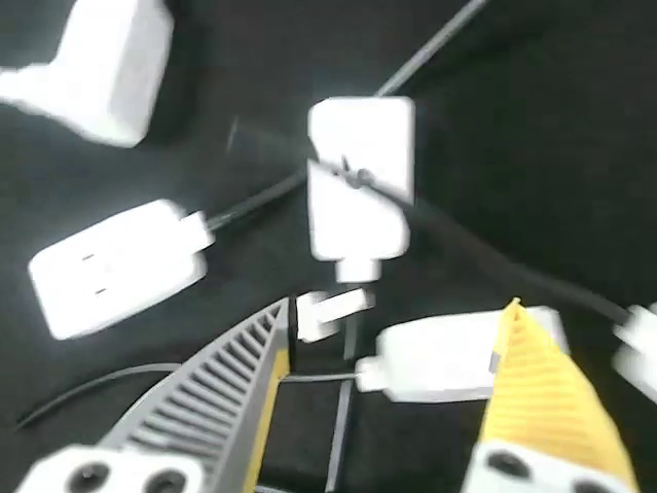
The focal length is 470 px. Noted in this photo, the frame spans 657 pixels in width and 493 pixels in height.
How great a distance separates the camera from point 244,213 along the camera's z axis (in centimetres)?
15.8

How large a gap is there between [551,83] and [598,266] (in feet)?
0.205

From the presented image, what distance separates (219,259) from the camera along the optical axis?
16.3 cm

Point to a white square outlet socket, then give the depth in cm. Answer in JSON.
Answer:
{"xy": [361, 155], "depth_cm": 13.9}

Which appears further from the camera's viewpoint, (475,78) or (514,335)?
(475,78)

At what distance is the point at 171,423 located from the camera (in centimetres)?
8.3

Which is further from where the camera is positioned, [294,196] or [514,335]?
[294,196]

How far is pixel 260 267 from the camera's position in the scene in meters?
0.162

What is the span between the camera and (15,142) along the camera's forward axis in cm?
16.9

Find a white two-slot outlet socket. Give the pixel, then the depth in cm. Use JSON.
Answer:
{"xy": [113, 268], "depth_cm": 14.4}

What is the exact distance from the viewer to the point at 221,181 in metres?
0.164

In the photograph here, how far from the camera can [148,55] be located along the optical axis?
0.157 meters

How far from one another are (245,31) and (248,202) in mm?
63

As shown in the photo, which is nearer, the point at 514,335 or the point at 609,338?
the point at 514,335

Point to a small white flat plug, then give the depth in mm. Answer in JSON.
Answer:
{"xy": [329, 311], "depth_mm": 141}

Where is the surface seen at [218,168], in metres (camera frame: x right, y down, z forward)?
(-0.039, -0.028, 0.165)

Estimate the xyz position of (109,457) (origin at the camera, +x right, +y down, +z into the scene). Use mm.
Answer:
(-34, 33, 72)

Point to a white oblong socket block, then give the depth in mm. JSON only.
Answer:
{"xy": [437, 360], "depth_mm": 135}

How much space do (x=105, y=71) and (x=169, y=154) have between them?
0.033 m

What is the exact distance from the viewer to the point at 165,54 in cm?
16.5

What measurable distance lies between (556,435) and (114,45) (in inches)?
6.12
